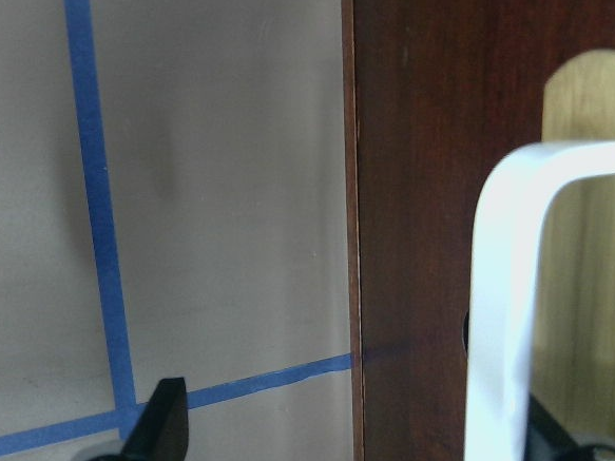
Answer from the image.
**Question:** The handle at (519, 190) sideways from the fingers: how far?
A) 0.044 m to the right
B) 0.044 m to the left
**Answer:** A

